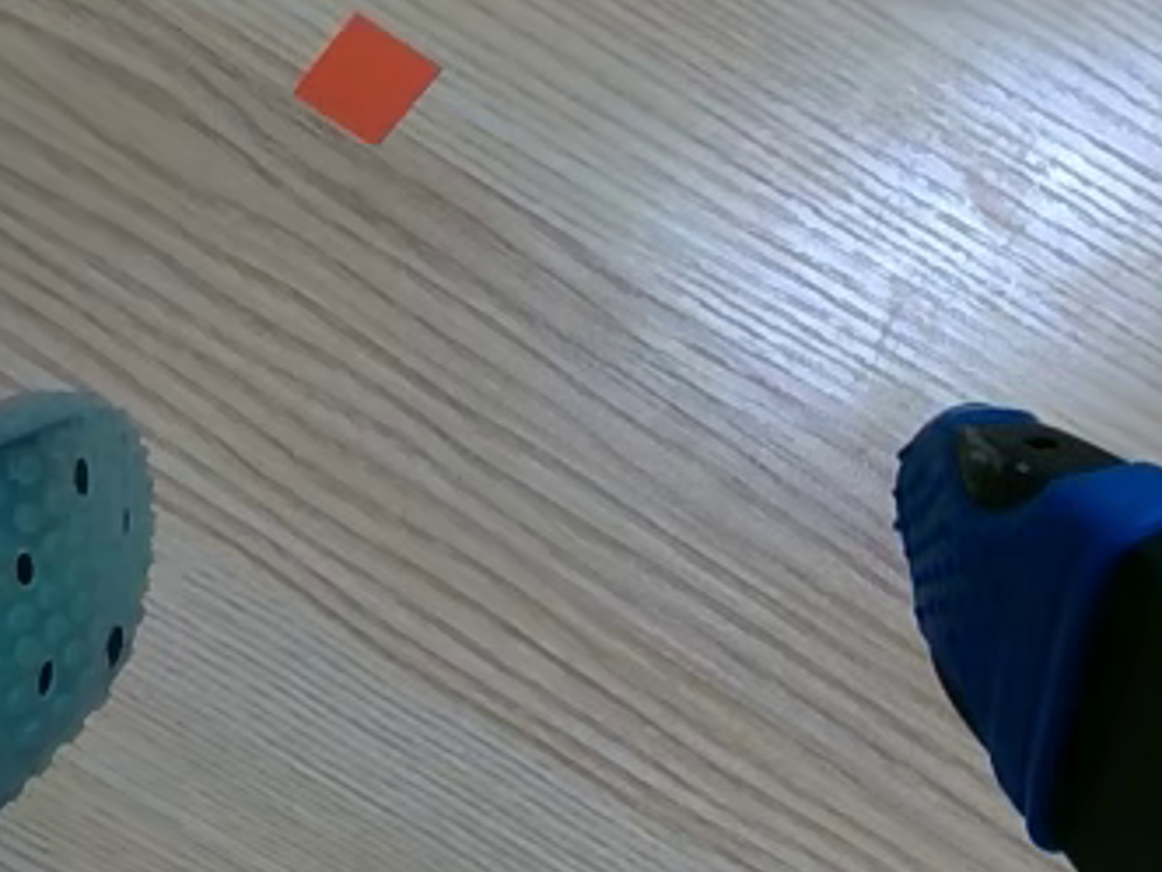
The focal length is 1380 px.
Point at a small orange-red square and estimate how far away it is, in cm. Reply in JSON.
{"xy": [369, 75], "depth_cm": 25.9}
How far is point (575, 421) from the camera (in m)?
0.254
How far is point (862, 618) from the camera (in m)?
0.257
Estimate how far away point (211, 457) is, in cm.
24.1
